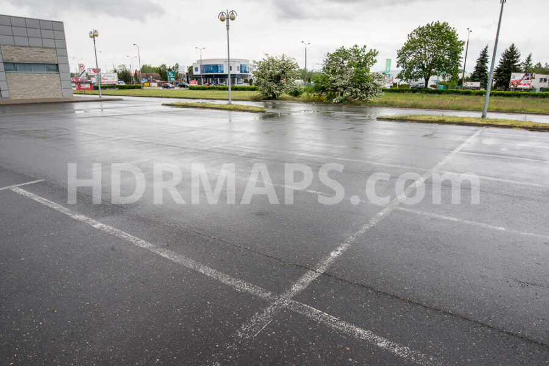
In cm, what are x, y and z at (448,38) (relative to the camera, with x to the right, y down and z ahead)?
(3050, -2551, 5988)

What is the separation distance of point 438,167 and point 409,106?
2331cm

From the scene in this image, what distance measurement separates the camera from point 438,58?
61000mm

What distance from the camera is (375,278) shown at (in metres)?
3.63

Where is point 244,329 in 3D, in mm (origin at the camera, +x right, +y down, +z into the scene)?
(-254, 1235, 2863)

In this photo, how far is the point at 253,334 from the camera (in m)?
2.82

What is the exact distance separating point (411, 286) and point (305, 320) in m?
1.24

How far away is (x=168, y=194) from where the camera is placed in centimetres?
622

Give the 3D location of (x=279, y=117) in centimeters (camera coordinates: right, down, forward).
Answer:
(32, -406, 2100)

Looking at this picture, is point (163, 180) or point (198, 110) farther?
point (198, 110)

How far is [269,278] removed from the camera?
142 inches

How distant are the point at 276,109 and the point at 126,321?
2459cm

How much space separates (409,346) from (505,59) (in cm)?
8701

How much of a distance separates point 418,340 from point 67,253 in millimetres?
3919

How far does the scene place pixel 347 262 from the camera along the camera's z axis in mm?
3953

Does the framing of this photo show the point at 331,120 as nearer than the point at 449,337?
No

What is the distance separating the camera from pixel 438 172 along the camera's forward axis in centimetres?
814

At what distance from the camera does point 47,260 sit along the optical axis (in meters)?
3.94

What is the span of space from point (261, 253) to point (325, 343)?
1561 millimetres

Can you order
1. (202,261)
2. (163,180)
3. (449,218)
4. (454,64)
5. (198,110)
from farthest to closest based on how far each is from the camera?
(454,64)
(198,110)
(163,180)
(449,218)
(202,261)

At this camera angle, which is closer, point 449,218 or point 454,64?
point 449,218

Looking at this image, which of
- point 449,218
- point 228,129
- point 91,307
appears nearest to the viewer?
point 91,307

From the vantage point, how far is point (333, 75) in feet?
111
